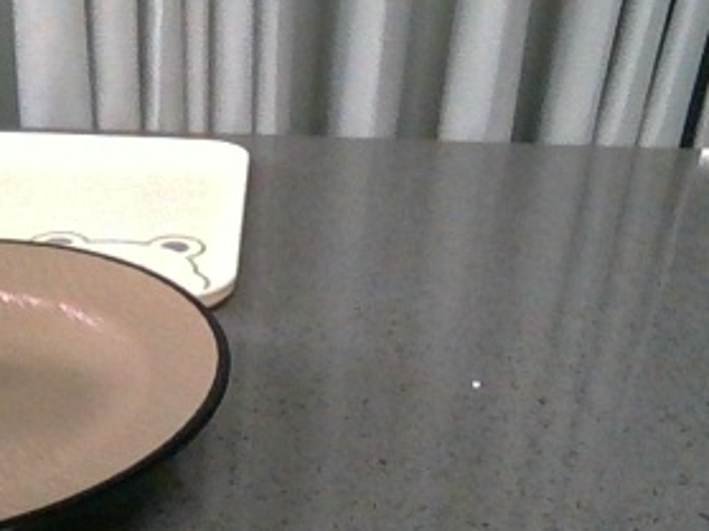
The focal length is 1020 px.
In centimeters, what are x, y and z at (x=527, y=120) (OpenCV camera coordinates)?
(13.3, -11.2, 86.2)

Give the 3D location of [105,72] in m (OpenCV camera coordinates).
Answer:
(-0.194, -0.149, 0.792)

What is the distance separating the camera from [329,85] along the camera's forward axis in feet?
2.754

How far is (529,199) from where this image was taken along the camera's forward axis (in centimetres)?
70.8

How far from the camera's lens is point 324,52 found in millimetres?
829

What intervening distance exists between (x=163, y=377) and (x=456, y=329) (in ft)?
0.637

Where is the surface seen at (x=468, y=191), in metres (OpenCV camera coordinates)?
(0.074, -0.047, 0.719)

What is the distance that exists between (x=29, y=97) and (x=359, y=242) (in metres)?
0.340

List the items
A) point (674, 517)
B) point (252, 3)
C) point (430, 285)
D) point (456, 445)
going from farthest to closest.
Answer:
point (252, 3), point (430, 285), point (456, 445), point (674, 517)

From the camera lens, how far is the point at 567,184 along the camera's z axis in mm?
746

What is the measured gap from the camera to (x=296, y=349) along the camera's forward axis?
1.584 ft

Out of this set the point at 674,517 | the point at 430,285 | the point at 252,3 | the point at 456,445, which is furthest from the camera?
the point at 252,3

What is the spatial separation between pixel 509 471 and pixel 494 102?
0.477m

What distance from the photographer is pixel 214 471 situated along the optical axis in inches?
14.98

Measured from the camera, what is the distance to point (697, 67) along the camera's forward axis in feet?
2.735

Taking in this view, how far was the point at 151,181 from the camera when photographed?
2.210 ft

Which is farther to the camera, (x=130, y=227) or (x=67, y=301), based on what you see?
(x=130, y=227)

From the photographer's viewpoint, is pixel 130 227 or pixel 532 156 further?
pixel 532 156

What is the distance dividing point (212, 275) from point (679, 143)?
1.526ft

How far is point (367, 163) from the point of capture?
763 mm

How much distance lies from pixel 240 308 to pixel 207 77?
0.335 meters

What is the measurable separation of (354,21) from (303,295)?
0.334 meters
